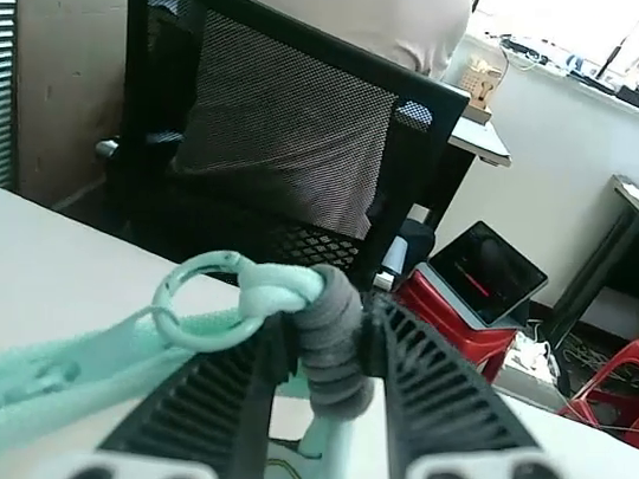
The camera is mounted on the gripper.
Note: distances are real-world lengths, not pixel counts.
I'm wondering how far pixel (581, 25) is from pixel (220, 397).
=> Just about 2148mm.
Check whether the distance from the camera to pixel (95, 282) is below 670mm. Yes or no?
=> Yes
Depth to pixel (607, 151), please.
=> Depth: 1965mm.
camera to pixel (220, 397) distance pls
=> The camera is 97mm from pixel (220, 397).
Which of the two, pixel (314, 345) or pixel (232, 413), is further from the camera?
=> Looks like pixel (314, 345).
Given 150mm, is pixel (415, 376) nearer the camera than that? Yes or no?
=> Yes
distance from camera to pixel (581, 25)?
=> It's about 1848mm away.
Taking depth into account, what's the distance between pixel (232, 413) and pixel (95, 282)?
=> Approximately 396mm.
